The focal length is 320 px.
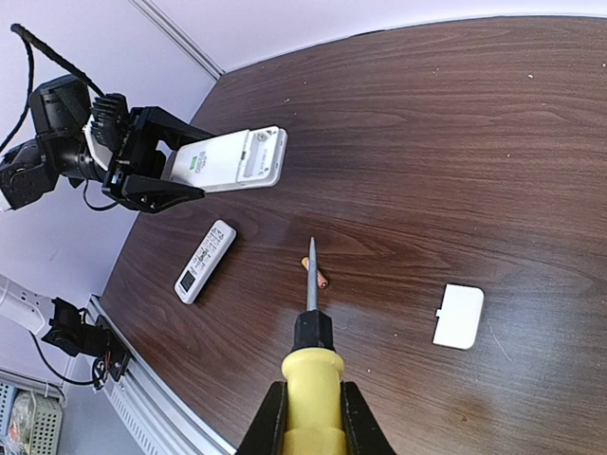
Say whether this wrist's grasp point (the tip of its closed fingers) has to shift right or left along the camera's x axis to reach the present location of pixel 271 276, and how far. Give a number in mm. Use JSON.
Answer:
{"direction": "left", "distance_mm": 47}

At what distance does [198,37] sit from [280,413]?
0.951 m

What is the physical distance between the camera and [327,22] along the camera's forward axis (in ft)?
1.922

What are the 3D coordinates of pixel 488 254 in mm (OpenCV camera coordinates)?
(168, 27, 266)

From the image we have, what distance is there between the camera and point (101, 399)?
0.488 m

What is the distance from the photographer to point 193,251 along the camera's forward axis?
20.07 inches

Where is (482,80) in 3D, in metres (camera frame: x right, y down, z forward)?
(0.231, -0.192, 0.353)

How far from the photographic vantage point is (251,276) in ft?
1.361

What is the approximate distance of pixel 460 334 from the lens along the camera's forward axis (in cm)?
24.1

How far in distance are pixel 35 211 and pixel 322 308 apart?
689mm

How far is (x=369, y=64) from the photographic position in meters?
0.490

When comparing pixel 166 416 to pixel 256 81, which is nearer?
pixel 166 416

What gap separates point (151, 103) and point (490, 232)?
2.742 ft

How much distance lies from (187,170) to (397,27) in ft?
1.546

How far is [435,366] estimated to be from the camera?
9.79 inches

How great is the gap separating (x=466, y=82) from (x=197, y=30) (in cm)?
72.2

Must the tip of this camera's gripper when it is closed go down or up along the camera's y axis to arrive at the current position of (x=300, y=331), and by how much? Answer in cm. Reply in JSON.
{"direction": "up", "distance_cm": 2.1}

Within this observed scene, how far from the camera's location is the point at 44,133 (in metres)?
0.265

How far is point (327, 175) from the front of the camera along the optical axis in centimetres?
42.2

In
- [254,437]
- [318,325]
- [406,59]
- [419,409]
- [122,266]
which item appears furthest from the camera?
[122,266]

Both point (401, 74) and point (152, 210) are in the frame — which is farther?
point (401, 74)

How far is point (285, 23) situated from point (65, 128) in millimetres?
546

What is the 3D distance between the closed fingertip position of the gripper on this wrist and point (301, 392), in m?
0.019

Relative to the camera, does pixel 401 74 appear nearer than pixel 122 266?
Yes

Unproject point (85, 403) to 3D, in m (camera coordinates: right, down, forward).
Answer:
(-0.489, 0.392, 0.515)

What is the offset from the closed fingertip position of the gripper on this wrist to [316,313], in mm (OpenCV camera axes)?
(1, -26, 11)

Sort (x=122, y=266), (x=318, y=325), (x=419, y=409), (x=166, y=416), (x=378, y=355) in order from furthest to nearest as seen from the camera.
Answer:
(x=122, y=266) → (x=166, y=416) → (x=378, y=355) → (x=419, y=409) → (x=318, y=325)
